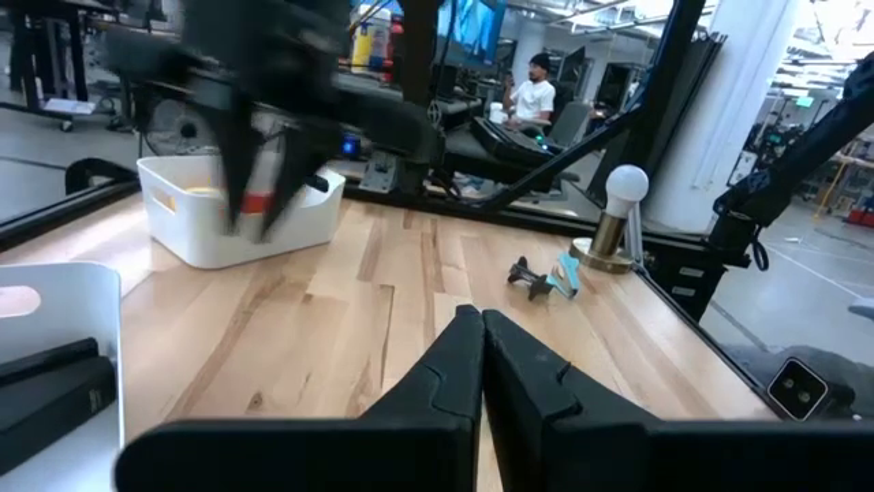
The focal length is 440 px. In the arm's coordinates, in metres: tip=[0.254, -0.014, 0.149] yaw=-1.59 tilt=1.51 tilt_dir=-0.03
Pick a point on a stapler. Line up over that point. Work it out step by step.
Stapler: at (55, 390)
Going straight down, the gripper lands: below the image
Gap right in the image: about -0.213 m
Gap up in the image: about 0.112 m
Image right, in the arm's axes = (cos(yaw), sin(yaw)) = (cos(-1.59), sin(-1.59)) = (-0.019, -1.000)
Image up, in the arm's axes = (-sin(yaw), cos(yaw)) = (1.000, -0.019)
Move = gap right * image right + gap up * image up = -0.213 * (-0.019, -1.000) + 0.112 * (1.000, -0.019) = (0.116, 0.211) m
New position = tip + move = (0.254, -0.014) + (0.116, 0.211) = (0.370, 0.197) m
Length of the move = sqrt(0.116^2 + 0.211^2) = 0.241 m
Lined up already (within 0.02 m)? 0.241 >= 0.02, so no
